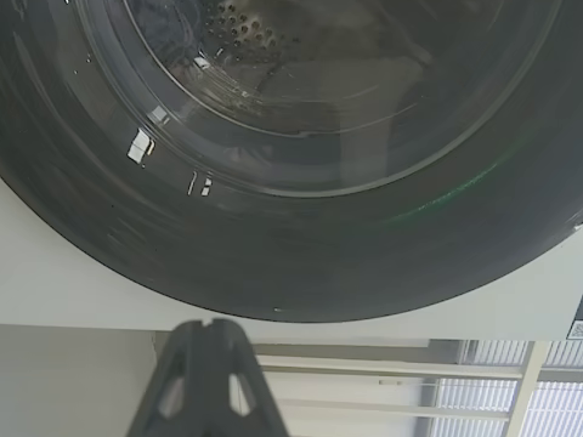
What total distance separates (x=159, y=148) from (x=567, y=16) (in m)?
0.270

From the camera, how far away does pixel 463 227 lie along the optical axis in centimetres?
40.6

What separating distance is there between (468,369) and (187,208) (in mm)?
1457

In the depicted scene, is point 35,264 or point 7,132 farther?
point 35,264

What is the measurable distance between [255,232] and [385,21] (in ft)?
0.549

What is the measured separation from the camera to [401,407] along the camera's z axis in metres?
1.781

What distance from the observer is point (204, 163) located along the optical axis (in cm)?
43.1

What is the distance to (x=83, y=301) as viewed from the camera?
503mm

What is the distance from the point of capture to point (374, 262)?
420mm

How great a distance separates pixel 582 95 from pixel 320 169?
0.171 metres

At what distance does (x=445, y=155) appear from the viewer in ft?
1.323

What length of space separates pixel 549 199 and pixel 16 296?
43.2 centimetres

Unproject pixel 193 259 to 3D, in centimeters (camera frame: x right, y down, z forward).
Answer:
(-7.0, 3.1, 42.3)

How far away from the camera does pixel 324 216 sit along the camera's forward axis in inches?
16.53

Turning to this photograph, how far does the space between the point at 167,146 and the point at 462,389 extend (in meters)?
1.523

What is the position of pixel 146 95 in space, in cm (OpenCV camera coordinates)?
(-10.4, -8.8, 41.7)

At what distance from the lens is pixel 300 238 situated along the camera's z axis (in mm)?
422

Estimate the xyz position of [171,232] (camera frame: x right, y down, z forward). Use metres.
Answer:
(-0.085, 0.011, 0.416)

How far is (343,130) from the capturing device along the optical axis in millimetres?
430
